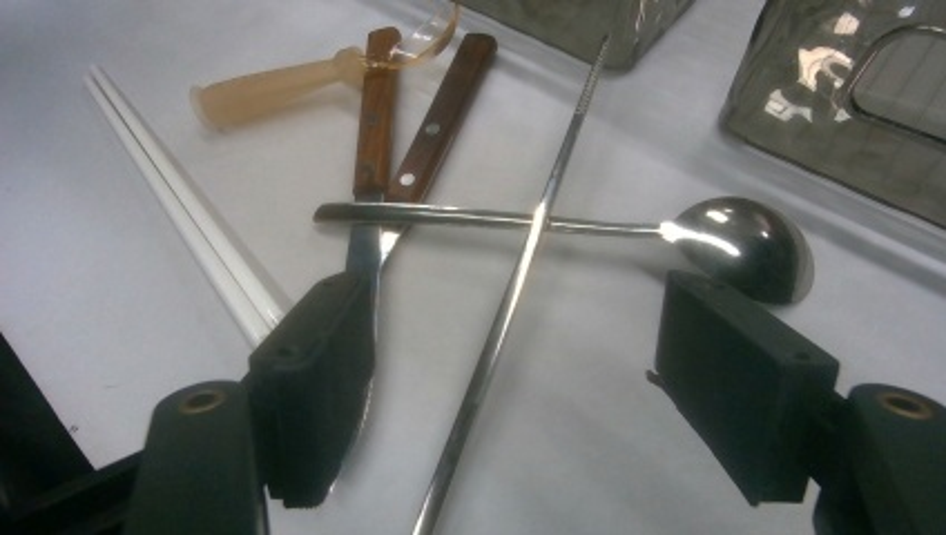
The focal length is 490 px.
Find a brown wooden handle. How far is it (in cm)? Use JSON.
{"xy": [409, 186], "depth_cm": 18.9}
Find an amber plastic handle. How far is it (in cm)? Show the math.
Pixel: (235, 101)
Edges: (194, 112), (363, 68)
Size in the image = sqrt((363 - 194)^2 + (112 - 68)^2) = 175 px
Physical size: about 8.1 cm
Distance from the camera = focal length * physical size / size in the image = 490 * 8.1 / 175 = 22.7 cm
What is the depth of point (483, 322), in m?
0.17
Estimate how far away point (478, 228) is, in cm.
18.8
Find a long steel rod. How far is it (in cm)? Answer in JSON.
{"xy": [487, 362], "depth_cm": 16.3}
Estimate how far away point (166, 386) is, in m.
0.17
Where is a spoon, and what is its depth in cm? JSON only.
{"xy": [737, 239], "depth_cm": 15.9}
